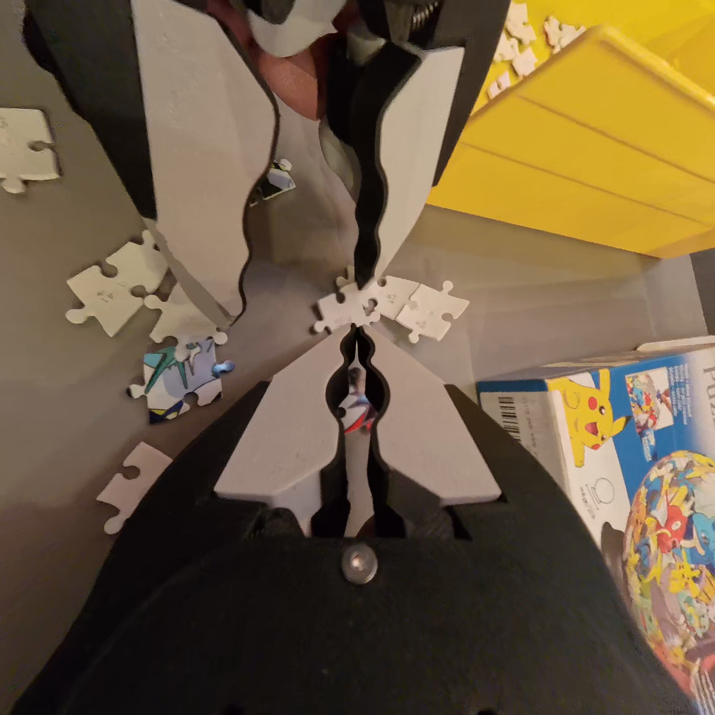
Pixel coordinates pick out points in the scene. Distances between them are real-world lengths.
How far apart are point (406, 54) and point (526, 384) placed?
0.137 meters

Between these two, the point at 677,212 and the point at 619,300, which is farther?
the point at 619,300

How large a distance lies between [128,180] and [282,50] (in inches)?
2.42

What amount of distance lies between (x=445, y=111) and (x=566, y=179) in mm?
101

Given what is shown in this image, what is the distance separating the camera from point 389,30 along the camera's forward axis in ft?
0.230

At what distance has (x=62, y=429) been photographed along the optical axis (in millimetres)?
111

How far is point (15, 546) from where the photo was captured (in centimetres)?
10.3

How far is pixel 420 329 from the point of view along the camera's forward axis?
0.546ft

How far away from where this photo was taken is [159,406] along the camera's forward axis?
0.120 meters

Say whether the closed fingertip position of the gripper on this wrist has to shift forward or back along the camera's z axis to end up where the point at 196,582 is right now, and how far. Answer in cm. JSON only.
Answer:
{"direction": "back", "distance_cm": 10.6}

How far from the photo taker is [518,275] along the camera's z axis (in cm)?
20.6

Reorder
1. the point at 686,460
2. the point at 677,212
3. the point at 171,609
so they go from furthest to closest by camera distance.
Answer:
the point at 677,212, the point at 686,460, the point at 171,609

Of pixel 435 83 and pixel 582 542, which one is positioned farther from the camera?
pixel 435 83

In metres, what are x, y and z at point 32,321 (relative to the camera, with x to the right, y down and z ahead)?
(-0.121, -0.013, 0.111)

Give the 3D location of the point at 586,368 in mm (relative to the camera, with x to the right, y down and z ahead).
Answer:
(122, 6, 159)

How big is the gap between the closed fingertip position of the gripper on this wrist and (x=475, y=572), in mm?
117

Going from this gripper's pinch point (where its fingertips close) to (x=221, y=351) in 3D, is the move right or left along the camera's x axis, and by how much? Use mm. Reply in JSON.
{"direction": "left", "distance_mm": 61}

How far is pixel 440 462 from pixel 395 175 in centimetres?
9.3

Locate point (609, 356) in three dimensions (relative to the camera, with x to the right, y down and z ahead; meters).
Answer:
(0.181, -0.001, 0.215)

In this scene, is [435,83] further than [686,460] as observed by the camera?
No

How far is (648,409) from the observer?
0.524ft

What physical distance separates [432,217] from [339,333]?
11.3 centimetres

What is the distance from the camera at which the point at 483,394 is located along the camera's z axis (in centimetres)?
17.6

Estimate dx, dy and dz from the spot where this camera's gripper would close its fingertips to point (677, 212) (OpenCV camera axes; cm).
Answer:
(19.9, -7.6, 3.4)

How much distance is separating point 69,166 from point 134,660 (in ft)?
0.546

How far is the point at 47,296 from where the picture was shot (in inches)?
4.48

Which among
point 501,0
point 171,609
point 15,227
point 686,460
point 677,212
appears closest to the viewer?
point 171,609
